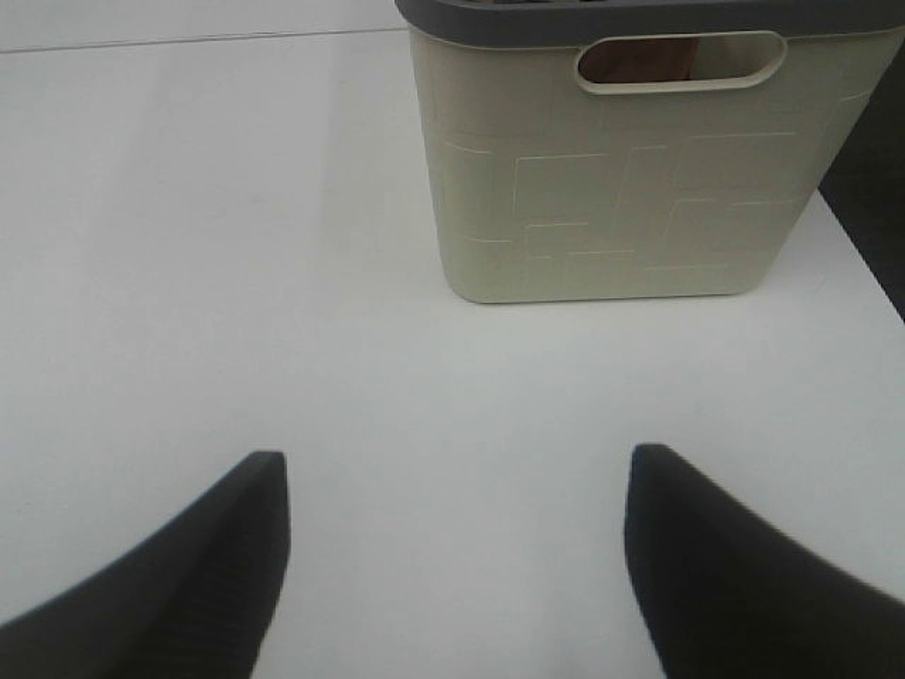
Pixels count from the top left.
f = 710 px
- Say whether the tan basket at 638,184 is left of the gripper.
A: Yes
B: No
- B
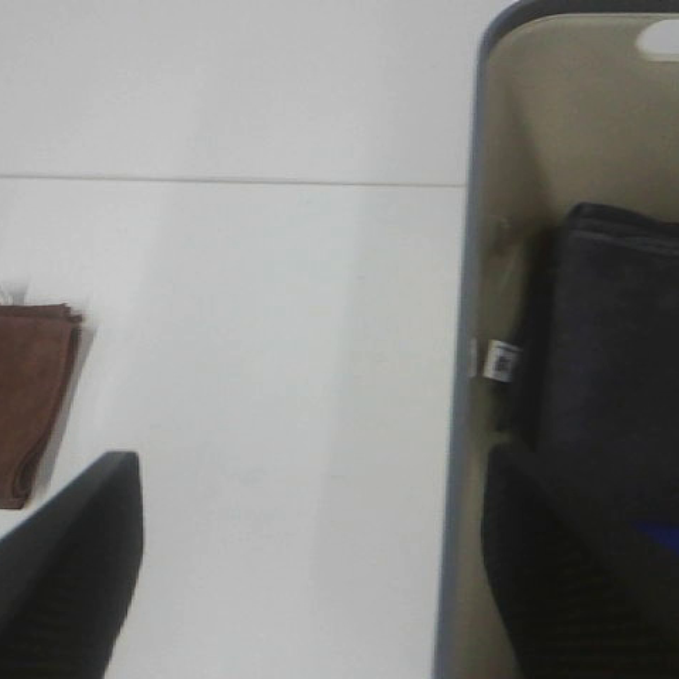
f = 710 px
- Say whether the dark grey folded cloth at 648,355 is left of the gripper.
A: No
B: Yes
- A
